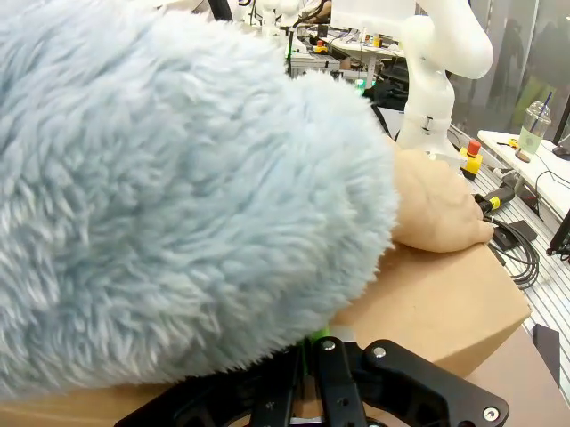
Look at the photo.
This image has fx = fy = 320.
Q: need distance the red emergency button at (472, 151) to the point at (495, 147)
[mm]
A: 170 mm.
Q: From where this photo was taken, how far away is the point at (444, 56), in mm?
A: 530 mm.
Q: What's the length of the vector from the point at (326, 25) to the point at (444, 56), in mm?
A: 2017 mm.
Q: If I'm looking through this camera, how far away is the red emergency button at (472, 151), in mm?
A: 775 mm.
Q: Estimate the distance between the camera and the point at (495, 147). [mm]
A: 849 mm.
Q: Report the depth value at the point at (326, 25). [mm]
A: 2177 mm.
